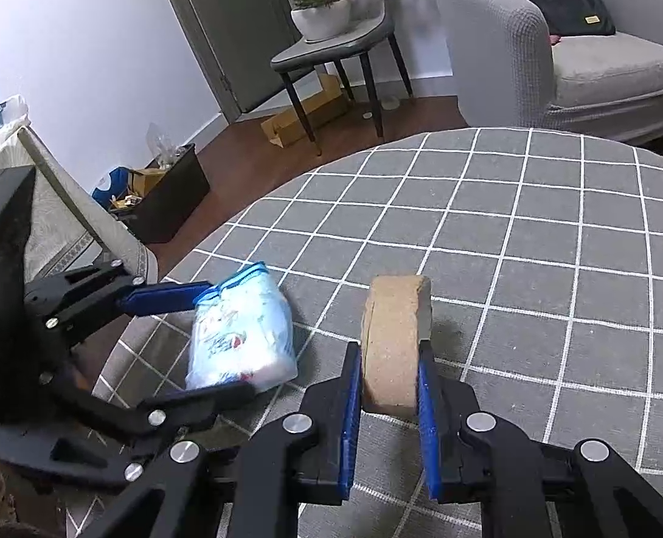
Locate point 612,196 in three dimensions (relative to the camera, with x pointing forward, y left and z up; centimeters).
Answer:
(17.3, -16.5, 4.3)

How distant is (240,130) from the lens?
2095 mm

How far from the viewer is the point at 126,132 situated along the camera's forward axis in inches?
67.61

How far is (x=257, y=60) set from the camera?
2.22 m

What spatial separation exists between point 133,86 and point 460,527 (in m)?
2.23

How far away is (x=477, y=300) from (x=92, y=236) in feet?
2.22

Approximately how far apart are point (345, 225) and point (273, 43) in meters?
2.54

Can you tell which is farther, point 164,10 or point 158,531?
point 164,10

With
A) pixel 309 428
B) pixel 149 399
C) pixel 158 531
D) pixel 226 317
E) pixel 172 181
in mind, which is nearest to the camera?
pixel 158 531

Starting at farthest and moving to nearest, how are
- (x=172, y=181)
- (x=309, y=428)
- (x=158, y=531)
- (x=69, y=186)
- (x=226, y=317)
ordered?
(x=172, y=181) > (x=69, y=186) > (x=226, y=317) > (x=309, y=428) > (x=158, y=531)

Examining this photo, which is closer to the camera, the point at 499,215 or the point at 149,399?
the point at 149,399

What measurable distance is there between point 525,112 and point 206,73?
2.06 m

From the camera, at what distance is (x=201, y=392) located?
0.497ft

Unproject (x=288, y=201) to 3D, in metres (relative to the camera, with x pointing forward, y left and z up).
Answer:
(0.289, 0.034, 0.052)

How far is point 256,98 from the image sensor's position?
2.35m

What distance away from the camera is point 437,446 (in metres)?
0.07

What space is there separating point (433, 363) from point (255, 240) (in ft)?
0.64

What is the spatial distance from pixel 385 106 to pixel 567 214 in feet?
5.15

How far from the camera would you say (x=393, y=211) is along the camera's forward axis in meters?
0.24

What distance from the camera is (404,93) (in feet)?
5.08

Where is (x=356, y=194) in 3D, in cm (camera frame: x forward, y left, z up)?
(26.1, -1.7, 5.2)

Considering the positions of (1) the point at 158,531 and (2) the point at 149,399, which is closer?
(1) the point at 158,531

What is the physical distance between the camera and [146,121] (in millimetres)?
1803
